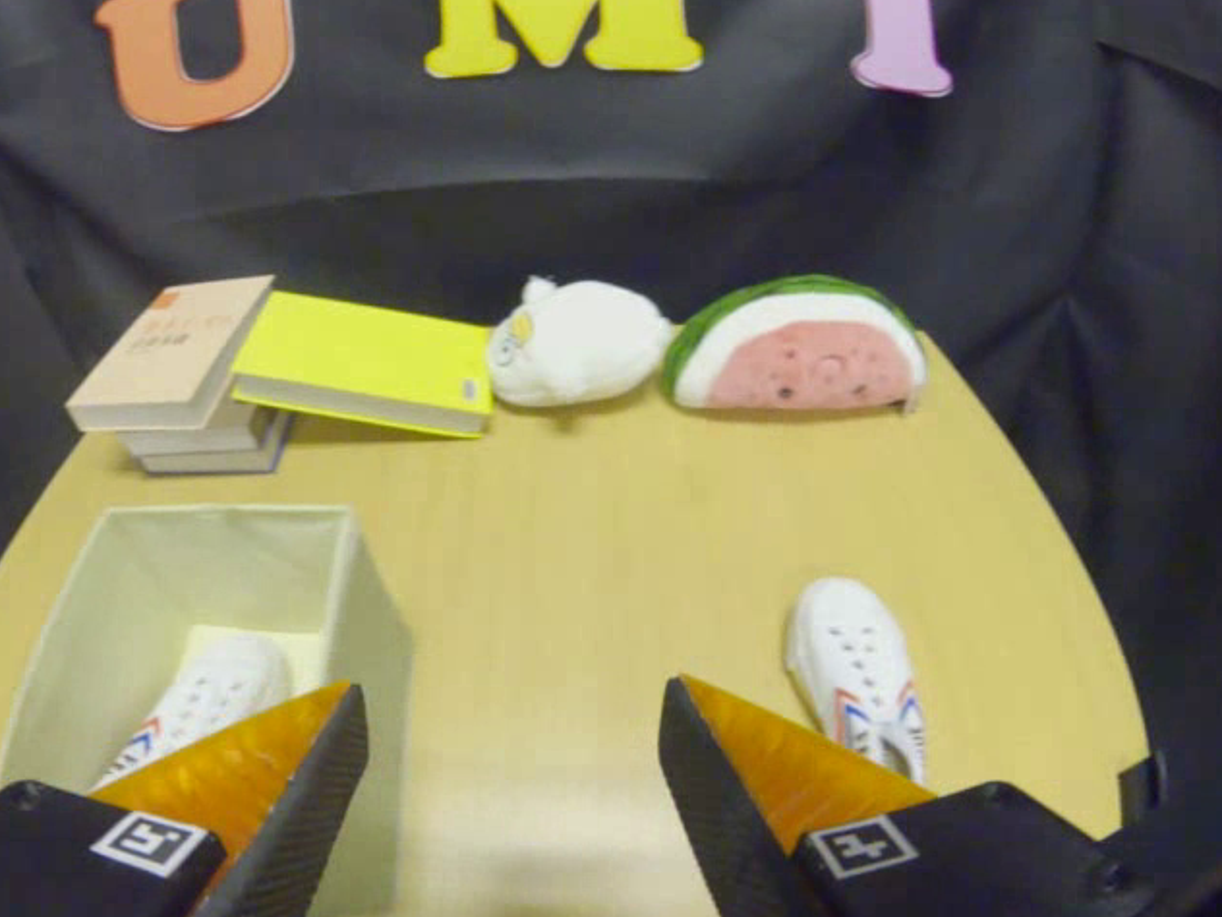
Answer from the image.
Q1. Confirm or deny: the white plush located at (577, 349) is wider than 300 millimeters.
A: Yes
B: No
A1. B

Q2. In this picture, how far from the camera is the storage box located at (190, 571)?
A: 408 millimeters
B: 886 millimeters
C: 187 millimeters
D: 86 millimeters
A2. A

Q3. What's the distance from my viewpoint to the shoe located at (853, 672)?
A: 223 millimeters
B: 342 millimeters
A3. B

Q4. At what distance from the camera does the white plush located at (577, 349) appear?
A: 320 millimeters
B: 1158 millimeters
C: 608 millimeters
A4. C

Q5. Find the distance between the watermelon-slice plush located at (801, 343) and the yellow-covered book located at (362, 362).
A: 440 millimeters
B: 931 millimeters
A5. A

